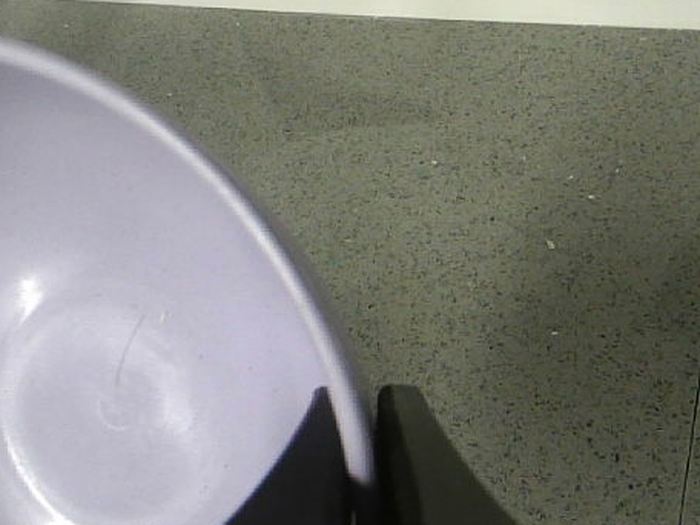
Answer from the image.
Depth reading at the spot at pixel (x=346, y=77)? Give it in centimetres. A rough figure will do. Answer in JSON. -> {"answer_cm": 57}
Does the bowl at (x=79, y=338) appear closer to the camera than the spot at pixel (x=341, y=313) in this picture? Answer in JSON. -> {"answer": true}
The spot at pixel (x=82, y=224) nearer to the lens than the spot at pixel (x=588, y=484)? Answer in JSON. -> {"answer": true}
the spot at pixel (x=670, y=281) vs the spot at pixel (x=293, y=399), which is further away
Answer in JSON. -> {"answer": "spot at pixel (x=670, y=281)"}
